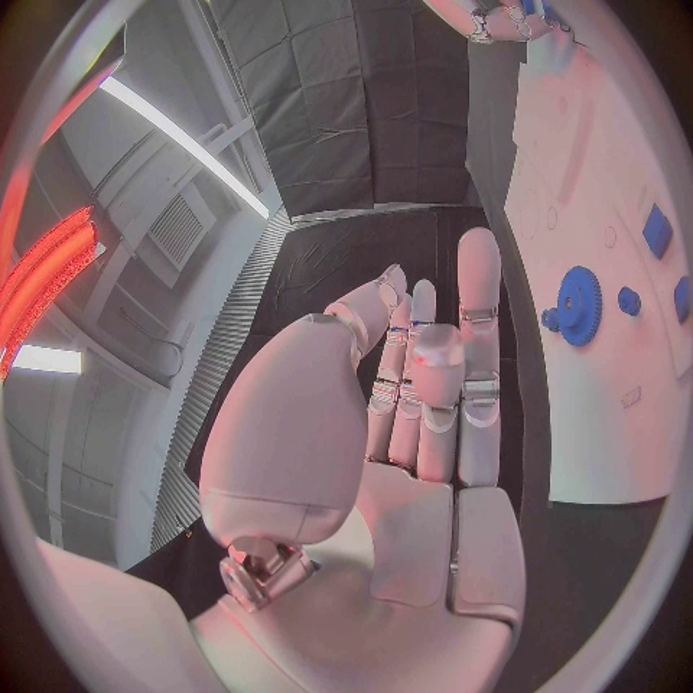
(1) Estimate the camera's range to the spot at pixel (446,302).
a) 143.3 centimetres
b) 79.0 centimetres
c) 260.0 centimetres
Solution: b)
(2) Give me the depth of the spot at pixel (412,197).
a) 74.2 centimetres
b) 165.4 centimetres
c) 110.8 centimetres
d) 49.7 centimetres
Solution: c)
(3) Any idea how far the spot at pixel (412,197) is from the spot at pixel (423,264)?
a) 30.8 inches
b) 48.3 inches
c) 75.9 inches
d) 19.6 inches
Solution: d)
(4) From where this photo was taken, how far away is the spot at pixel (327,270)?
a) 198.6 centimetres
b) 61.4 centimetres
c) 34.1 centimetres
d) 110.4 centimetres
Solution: d)
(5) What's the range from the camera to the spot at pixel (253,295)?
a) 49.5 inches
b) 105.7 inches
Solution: a)
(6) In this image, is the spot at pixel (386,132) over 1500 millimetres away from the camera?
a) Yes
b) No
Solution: b)
